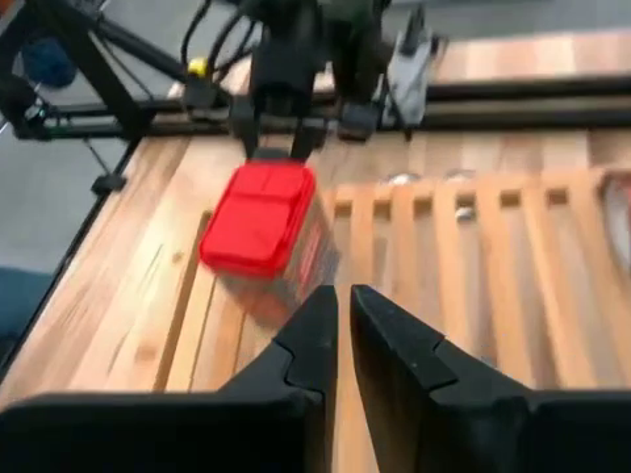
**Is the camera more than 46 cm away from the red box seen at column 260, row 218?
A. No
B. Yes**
A

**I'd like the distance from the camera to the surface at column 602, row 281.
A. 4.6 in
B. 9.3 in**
B

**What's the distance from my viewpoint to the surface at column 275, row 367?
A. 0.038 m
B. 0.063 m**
B

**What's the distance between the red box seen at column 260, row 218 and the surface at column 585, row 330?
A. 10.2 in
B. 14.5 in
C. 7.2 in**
C

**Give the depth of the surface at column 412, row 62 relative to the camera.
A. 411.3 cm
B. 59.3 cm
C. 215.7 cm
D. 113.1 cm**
B

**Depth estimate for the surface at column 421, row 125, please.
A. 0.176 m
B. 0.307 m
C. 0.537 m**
C

